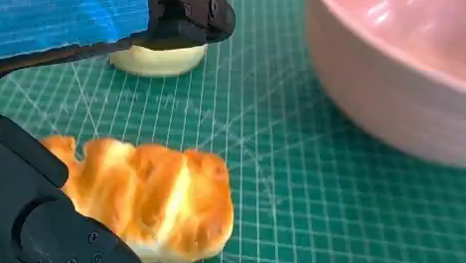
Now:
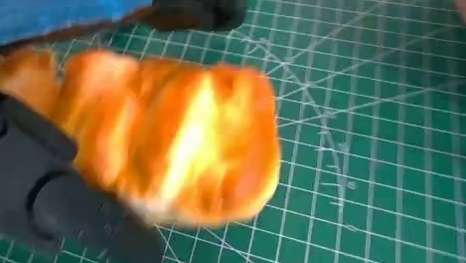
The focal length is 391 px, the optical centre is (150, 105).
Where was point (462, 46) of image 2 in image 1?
[331, 109]
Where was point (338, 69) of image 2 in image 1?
[260, 127]
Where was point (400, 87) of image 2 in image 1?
[299, 136]
